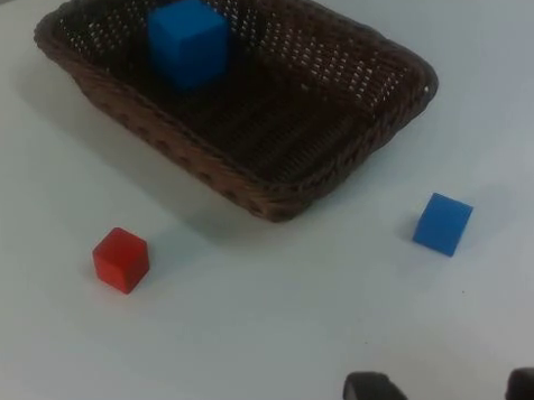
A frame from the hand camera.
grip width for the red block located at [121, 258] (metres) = 0.037
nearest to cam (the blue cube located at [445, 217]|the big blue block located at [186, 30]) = blue cube
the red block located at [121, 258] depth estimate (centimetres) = 46.3
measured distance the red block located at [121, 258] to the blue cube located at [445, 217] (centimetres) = 22.9
